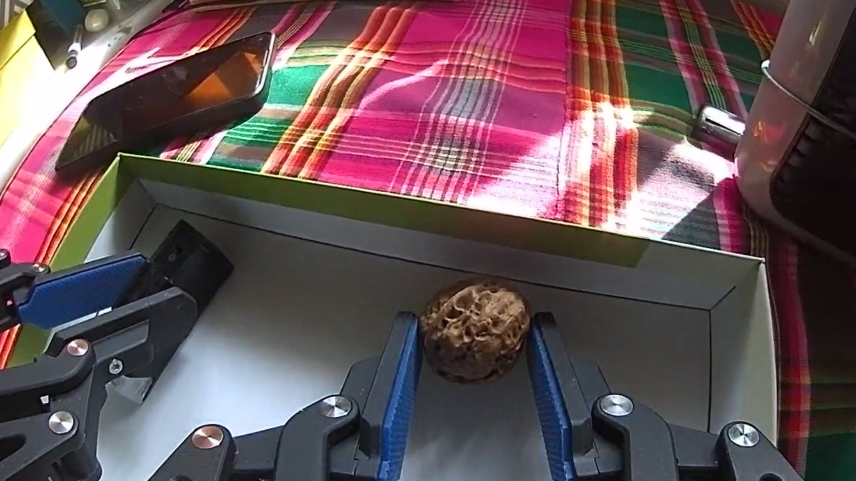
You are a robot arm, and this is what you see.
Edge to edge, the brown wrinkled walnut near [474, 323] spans three centimetres.
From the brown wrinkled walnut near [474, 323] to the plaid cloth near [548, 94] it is thirteen centimetres.
